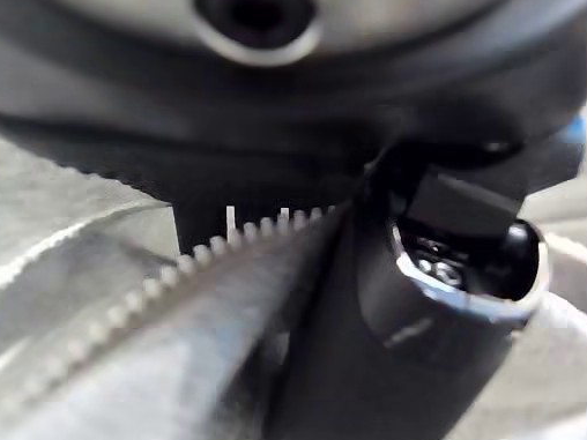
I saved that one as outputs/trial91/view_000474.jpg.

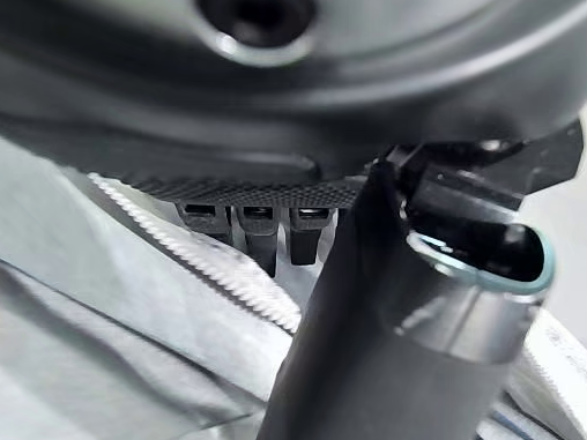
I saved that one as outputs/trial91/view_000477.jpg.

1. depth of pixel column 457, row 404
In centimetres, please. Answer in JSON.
{"answer_cm": 6.3}
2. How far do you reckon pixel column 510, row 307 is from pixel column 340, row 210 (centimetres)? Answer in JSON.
{"answer_cm": 7.3}
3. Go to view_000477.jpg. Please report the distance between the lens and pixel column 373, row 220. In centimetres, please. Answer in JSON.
{"answer_cm": 6.7}
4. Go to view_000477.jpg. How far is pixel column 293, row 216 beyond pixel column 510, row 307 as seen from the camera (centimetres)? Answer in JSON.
{"answer_cm": 6.7}
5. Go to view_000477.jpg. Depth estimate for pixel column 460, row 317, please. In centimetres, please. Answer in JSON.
{"answer_cm": 5.7}
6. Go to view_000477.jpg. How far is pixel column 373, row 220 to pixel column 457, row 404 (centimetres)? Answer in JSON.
{"answer_cm": 3.9}
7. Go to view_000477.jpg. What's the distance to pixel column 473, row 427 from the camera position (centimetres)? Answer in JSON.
{"answer_cm": 6.8}
